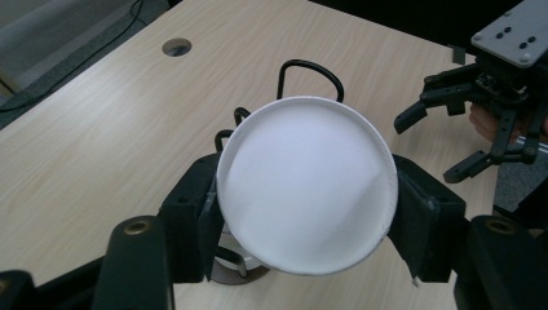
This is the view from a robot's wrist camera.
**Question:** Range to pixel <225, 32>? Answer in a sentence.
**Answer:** Measured from the camera, pixel <225, 32> is 19.4 inches away.

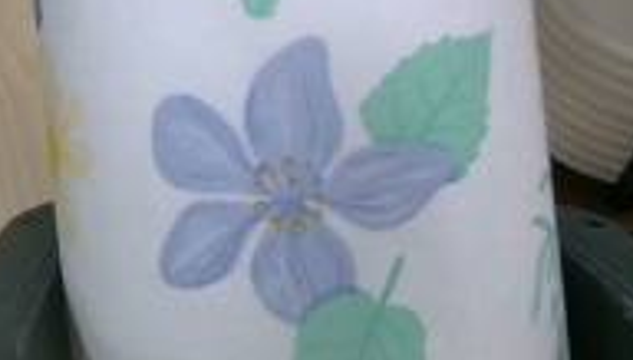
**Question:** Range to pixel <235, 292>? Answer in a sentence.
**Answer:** Measured from the camera, pixel <235, 292> is 2.1 inches away.

